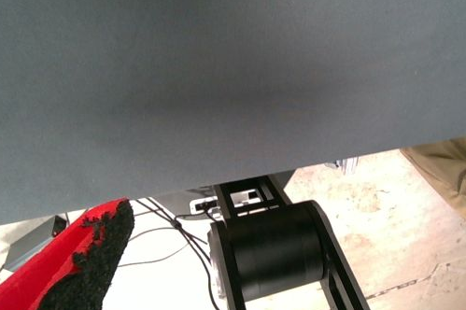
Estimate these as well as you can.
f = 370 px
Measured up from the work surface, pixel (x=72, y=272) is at 11.1 cm.
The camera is 16.2 cm above the work surface.
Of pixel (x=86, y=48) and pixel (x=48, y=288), pixel (x=86, y=48) is lower.
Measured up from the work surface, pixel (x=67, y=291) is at 11.5 cm.
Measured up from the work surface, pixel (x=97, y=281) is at 10.9 cm.
